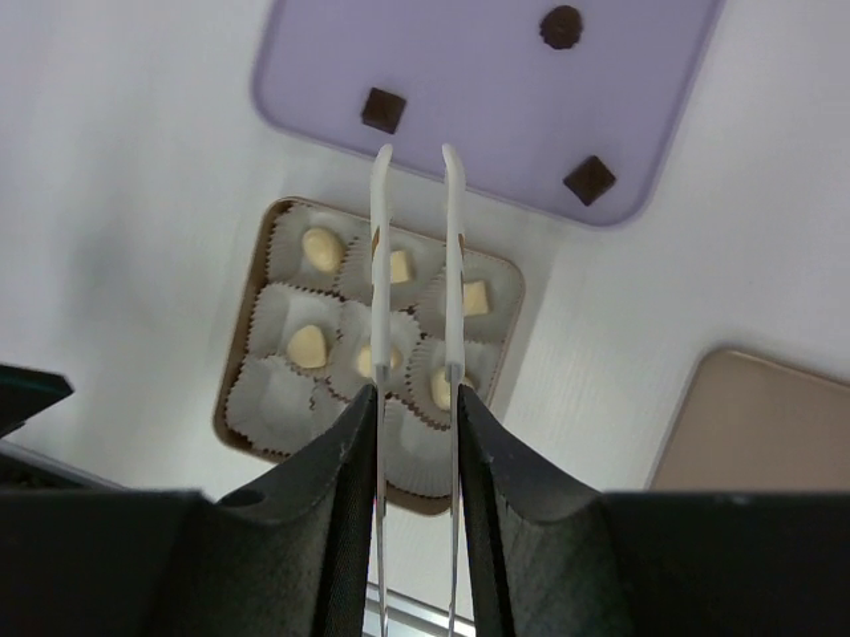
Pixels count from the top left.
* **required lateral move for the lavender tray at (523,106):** right
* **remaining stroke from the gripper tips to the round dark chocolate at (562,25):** 30.7 centimeters
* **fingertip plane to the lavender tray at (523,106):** 28.4 centimeters
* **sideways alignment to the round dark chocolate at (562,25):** 10.2 centimeters to the right
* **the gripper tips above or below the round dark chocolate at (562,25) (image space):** below
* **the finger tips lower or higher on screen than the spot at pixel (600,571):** higher
